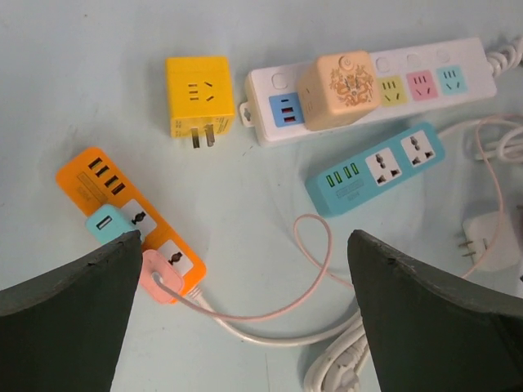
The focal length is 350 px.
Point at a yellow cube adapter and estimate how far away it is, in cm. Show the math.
Position in the image: (198, 75)
Edge pixels: (197, 57), (203, 134)
Size in the image = sqrt((203 - 197)^2 + (134 - 57)^2) = 77 px
Real size ≈ 7.1 cm
Distance = focal length * real size / size in the image = 350 * 7.1 / 77 = 32.3 cm
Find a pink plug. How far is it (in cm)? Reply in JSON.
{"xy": [154, 263], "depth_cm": 27.5}
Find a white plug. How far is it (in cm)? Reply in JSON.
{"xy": [503, 257], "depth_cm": 40.8}
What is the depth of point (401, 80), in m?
0.40
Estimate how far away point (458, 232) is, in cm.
41.8
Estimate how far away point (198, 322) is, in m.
0.35
